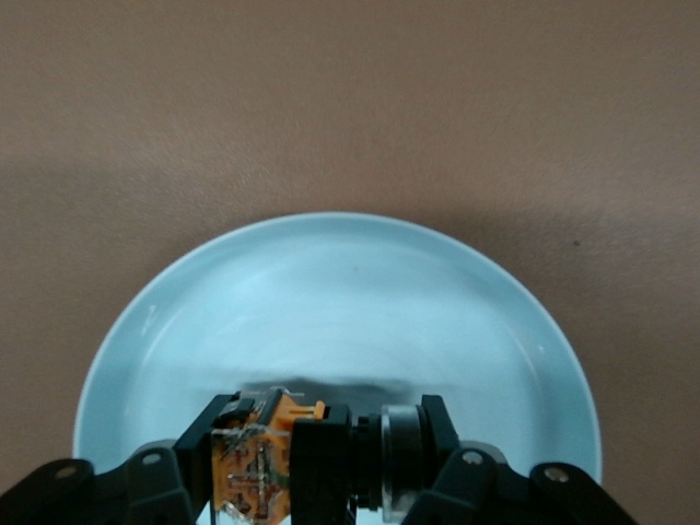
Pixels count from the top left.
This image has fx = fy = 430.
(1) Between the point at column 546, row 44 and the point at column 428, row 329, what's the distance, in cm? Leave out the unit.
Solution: 11.2
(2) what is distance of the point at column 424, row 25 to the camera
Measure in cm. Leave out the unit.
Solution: 15.1
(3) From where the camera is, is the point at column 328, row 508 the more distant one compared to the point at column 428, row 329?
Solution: No
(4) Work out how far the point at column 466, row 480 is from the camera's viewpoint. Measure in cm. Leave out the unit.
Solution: 10.1
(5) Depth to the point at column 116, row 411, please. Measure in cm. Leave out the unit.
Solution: 15.5
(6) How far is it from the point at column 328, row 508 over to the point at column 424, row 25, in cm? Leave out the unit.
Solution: 16.3
